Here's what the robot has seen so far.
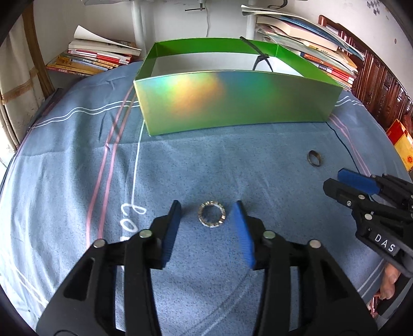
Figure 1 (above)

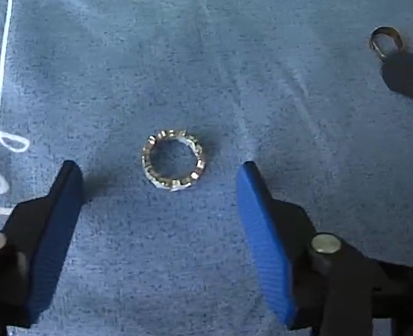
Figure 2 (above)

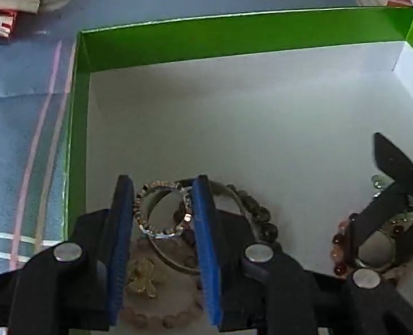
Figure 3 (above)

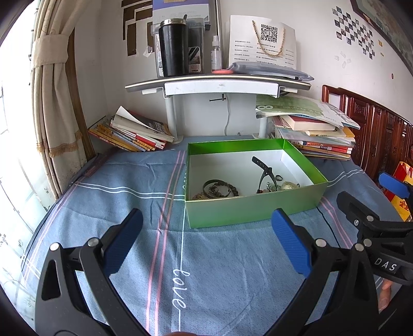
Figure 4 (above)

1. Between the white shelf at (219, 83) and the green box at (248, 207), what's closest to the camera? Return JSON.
{"estimate": "green box"}
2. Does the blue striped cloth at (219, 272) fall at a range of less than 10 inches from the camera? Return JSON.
{"estimate": true}
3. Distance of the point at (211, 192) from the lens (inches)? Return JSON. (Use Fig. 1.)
{"estimate_in": 5.4}
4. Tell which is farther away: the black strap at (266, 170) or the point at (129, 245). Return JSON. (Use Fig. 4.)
{"estimate": "black strap at (266, 170)"}
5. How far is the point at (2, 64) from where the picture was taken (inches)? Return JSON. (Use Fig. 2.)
{"estimate_in": 5.5}
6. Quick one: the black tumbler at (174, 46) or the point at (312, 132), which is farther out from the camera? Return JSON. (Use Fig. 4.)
{"estimate": "point at (312, 132)"}
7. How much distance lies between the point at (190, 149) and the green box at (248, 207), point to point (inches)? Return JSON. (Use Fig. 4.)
{"estimate_in": 8.6}
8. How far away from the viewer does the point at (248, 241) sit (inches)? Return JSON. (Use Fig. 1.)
{"estimate_in": 2.9}
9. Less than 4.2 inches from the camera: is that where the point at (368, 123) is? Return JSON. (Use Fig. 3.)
{"estimate": false}
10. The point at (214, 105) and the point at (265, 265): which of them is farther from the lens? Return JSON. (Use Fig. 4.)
{"estimate": "point at (214, 105)"}
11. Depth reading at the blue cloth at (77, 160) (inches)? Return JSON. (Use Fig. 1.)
{"estimate_in": 5.9}
